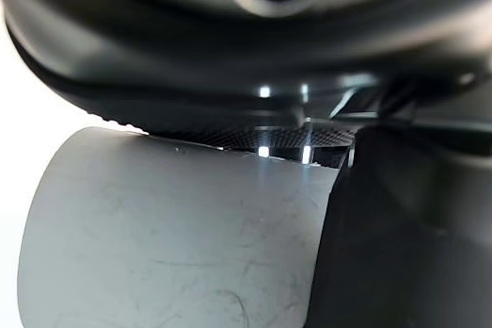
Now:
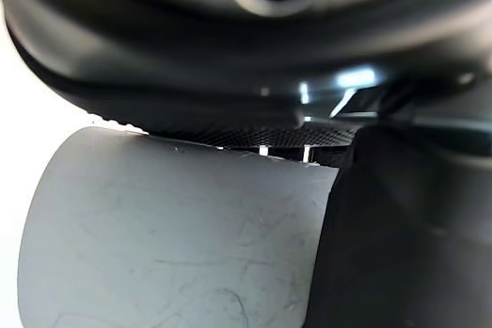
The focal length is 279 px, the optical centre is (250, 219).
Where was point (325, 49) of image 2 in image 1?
on the gripper
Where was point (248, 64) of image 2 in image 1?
on the gripper
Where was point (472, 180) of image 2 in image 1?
on the gripper
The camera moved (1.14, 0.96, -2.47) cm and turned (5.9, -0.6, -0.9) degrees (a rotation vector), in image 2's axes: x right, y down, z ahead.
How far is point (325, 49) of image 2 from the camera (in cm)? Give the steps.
Match in image 1: it moves with the camera, so can't triangulate
Depth ~ 4.7 cm
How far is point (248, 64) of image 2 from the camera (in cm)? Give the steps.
Match in image 1: it moves with the camera, so can't triangulate
Depth ~ 5.1 cm
